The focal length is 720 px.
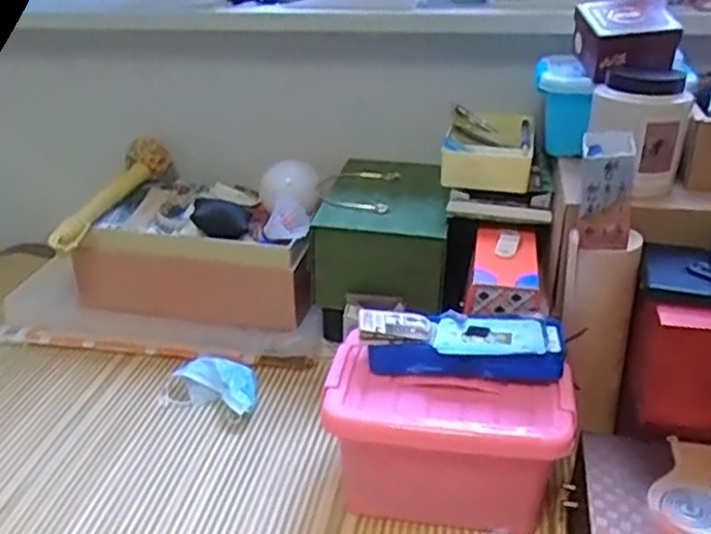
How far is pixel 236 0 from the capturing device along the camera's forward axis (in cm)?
118.0

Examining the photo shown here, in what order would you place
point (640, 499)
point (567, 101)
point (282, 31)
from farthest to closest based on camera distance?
point (282, 31) > point (567, 101) > point (640, 499)

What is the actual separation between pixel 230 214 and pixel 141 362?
0.263 metres

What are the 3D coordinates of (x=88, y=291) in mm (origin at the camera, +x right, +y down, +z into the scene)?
(-415, 38, 1117)

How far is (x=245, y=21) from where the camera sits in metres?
1.159

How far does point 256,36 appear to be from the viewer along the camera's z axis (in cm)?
117.2

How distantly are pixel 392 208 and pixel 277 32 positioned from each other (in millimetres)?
363

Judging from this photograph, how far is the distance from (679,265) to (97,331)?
83.0 centimetres

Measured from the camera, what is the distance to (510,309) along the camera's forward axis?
2.782 feet

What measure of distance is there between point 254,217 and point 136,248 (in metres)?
0.192

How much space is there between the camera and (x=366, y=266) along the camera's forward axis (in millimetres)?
977

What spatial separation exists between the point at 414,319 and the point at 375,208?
25.0 cm

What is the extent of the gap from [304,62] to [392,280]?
1.393ft

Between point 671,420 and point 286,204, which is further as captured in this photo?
point 286,204

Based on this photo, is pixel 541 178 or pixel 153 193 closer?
pixel 541 178

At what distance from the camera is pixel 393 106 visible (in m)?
1.169

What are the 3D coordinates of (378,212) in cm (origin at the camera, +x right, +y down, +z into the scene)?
(3.3, -7.6, 101.5)

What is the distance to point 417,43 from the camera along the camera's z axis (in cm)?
107.6

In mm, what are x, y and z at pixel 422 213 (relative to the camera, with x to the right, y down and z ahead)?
(95, -74, 1008)

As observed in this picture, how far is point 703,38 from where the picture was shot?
963 millimetres

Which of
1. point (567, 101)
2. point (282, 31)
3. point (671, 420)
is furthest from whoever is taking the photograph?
point (282, 31)

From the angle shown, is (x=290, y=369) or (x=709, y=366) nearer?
(x=709, y=366)

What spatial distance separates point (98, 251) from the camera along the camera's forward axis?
3.535 ft
